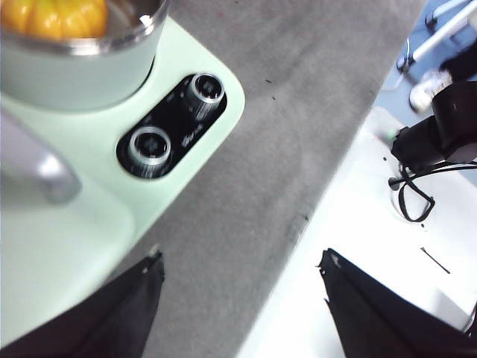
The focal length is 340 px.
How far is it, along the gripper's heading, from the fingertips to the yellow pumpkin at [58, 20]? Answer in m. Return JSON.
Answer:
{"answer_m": 0.165}
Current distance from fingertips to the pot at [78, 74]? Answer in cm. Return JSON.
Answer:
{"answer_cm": 18.7}
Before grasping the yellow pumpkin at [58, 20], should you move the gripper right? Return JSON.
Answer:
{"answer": false}
